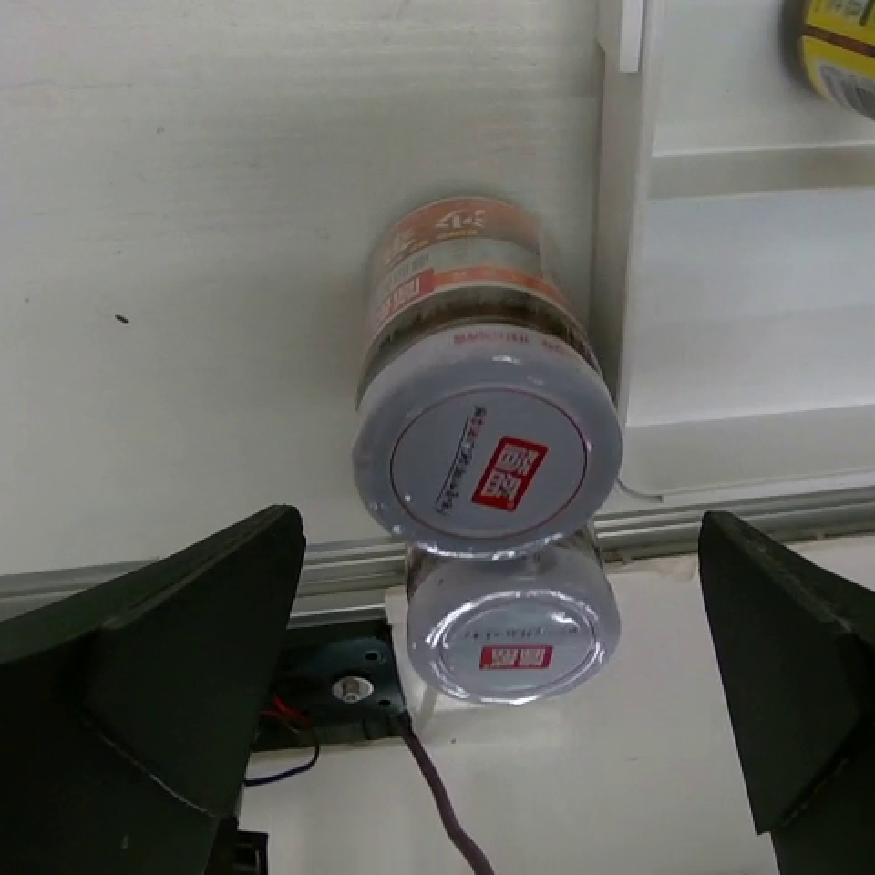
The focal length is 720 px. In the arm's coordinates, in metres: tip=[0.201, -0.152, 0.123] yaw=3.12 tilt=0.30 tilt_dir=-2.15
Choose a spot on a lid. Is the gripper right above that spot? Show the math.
Lid: pixel (489, 432)
Going straight down, the gripper lands at: (487, 476)
Gap right in the picture ~ 0.001 m
Gap up in the picture ~ 0.012 m
Picture right, in the arm's axes = (cos(yaw), sin(yaw)) = (cos(3.12), sin(3.12)) = (-1.000, 0.022)
Picture up, in the arm's axes = (-sin(yaw), cos(yaw)) = (-0.022, -1.000)
Move = gap right * picture right + gap up * picture up = 0.001 * (-1.000, 0.022) + 0.012 * (-0.022, -1.000) = (-0.001, -0.012) m
New position = tip + move = (0.201, -0.152) + (-0.001, -0.012) = (0.200, -0.164) m
Length of the move = sqrt((-0.001)**2 + (-0.012)**2) = 0.012 m
Lined up (within 0.02 m)? 0.012 < 0.02, so yes
